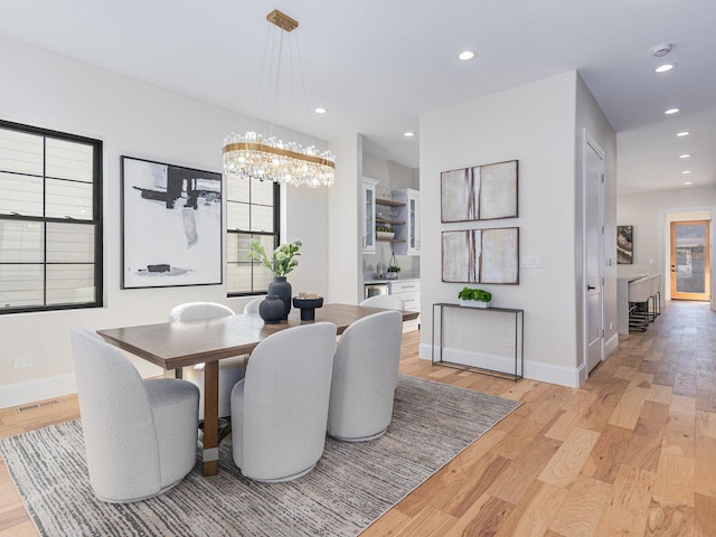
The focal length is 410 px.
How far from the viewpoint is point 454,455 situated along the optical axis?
7.74ft

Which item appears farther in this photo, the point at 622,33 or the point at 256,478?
the point at 622,33

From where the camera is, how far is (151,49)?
3223 mm

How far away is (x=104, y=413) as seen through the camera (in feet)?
5.88

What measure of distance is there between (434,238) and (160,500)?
343cm

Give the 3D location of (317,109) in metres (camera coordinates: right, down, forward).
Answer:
(-0.45, -1.75, 4.45)

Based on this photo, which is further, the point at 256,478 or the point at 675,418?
the point at 675,418

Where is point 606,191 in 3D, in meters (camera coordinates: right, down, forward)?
(2.99, -0.92, 4.87)

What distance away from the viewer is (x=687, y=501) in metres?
1.91

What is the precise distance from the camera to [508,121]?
3.94 meters

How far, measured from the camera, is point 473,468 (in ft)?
7.33

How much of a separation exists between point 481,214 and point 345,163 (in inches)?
83.4

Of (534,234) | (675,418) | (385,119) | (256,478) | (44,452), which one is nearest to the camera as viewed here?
(256,478)

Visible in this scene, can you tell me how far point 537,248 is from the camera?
378cm

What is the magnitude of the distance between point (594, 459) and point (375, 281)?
3840 mm

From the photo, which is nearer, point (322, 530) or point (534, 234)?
point (322, 530)

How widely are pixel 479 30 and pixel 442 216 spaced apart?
1851mm

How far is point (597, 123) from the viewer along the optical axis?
4.37 metres

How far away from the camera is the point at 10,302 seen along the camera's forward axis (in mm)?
3178

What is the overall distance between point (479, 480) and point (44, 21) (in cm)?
409

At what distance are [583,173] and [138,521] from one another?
13.6ft

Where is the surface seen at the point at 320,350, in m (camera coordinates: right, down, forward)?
(-0.19, 0.42, 2.05)

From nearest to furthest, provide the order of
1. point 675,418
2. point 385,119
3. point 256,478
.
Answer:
1. point 256,478
2. point 675,418
3. point 385,119
